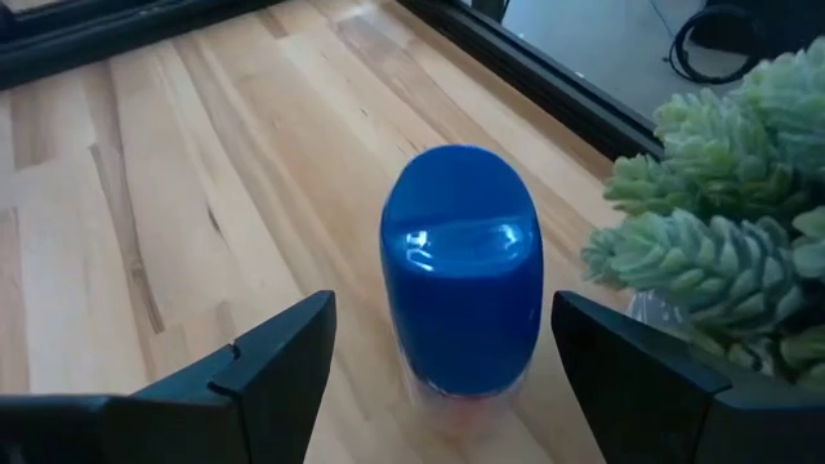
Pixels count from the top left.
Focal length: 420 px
Splitting the image with a vertical line between the blue bottle at (459, 223) and the plant, is the plant in the right or left part? Right.
If the blue bottle at (459, 223) were knocked directly away from the plant, would it slide toward the left or right edge of the picture? Left.
